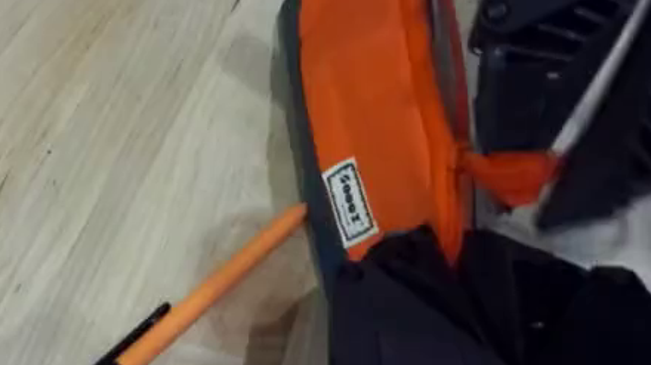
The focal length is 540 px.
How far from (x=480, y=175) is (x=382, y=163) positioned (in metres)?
0.039

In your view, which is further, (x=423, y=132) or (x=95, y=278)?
(x=95, y=278)

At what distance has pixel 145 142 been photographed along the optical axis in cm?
27.1

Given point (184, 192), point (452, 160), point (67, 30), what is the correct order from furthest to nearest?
1. point (67, 30)
2. point (184, 192)
3. point (452, 160)

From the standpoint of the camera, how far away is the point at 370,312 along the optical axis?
0.497ft

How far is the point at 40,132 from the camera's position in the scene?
257 mm

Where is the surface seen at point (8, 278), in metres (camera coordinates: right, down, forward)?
(-0.133, 0.040, 0.224)

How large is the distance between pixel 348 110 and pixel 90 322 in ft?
0.463

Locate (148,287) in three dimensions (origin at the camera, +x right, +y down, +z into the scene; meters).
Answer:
(-0.079, 0.047, 0.238)

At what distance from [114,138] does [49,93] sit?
3.9cm

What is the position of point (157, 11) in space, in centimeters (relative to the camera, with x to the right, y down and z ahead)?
(-9.6, -9.8, 31.1)

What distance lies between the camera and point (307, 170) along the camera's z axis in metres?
0.274

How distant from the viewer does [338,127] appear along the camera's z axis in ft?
0.767

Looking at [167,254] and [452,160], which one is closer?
[452,160]

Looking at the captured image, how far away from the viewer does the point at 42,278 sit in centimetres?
22.7

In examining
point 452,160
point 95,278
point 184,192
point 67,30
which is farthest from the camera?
point 67,30

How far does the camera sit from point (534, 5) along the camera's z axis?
6.39 inches

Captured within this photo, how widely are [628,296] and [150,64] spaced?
24.8cm

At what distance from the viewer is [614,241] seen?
1.079ft

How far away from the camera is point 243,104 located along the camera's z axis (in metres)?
0.298

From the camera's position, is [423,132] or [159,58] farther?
[159,58]

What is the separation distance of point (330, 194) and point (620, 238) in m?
0.203

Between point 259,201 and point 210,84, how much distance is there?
7.4cm
